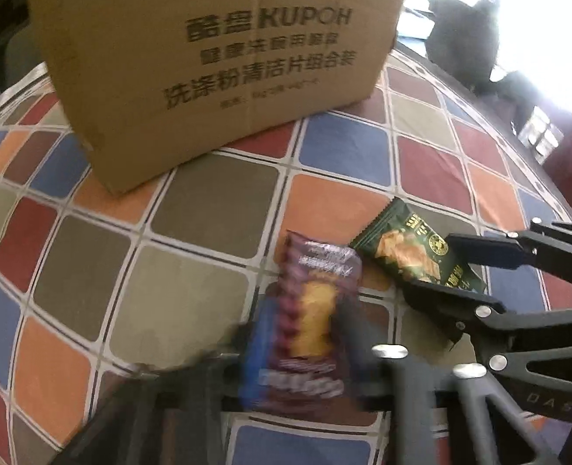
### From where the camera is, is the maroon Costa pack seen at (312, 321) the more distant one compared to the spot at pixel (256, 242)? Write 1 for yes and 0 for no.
0

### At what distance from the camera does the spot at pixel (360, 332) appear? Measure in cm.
Roughly 9.0 cm from the viewpoint.

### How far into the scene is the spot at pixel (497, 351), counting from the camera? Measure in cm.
Its depth is about 6.9 cm.

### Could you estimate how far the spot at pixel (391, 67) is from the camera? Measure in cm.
Close to 27.8 cm.

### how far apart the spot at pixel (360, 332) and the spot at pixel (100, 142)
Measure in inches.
Best guess: 5.9 in.

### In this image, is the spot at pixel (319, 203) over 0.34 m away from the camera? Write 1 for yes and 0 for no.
0

